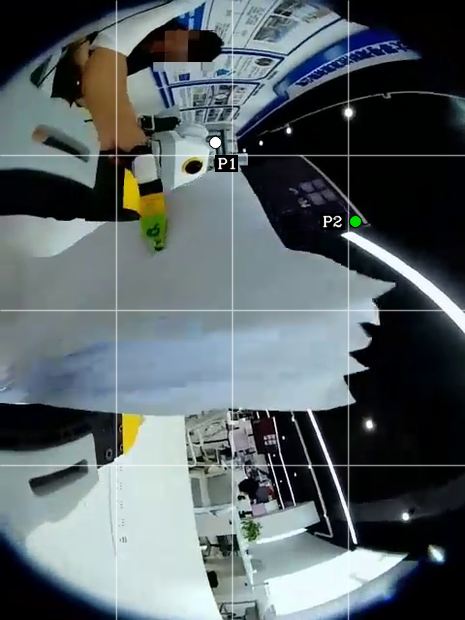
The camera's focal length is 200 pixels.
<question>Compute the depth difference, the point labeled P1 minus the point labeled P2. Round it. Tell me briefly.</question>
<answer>Estimated 338 cm.</answer>
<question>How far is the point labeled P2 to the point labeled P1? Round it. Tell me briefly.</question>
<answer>That's roughly 536 cm.</answer>
